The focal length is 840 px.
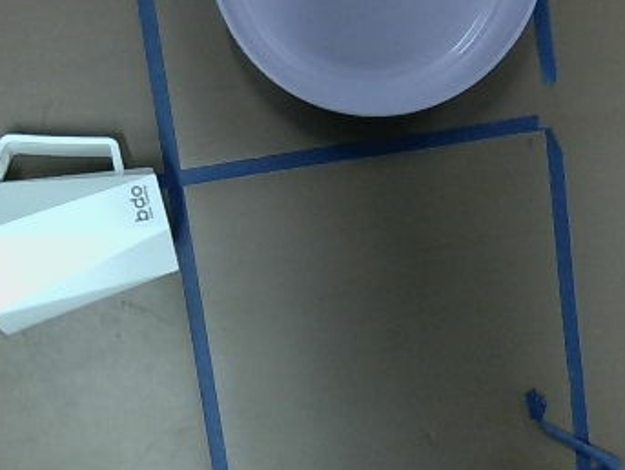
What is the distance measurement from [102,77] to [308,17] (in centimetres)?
12.6

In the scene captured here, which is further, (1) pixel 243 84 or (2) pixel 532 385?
(2) pixel 532 385

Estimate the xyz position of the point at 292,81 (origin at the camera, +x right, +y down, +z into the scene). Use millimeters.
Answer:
(-12, -90, 495)

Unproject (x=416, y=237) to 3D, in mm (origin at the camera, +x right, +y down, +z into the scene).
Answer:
(64, 2, 532)

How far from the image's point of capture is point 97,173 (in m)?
0.473

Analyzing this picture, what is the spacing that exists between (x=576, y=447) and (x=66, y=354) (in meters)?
0.332

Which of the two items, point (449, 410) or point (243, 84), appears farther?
point (449, 410)

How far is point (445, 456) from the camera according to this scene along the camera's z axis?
554 millimetres

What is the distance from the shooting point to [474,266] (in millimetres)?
539

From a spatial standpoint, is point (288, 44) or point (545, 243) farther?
point (545, 243)

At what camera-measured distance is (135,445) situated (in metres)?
0.526

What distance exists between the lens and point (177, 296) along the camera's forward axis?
51.7 centimetres

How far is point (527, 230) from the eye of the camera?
54.0 cm

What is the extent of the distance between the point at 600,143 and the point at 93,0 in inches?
12.55

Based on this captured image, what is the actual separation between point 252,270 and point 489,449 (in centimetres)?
19.5

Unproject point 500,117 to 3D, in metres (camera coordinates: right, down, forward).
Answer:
(0.114, -0.072, 0.528)

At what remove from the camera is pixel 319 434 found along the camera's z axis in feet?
1.774

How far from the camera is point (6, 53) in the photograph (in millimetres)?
484

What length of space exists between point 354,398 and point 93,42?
27.1 centimetres

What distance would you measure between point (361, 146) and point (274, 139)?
0.054m

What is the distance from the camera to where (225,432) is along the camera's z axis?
533mm
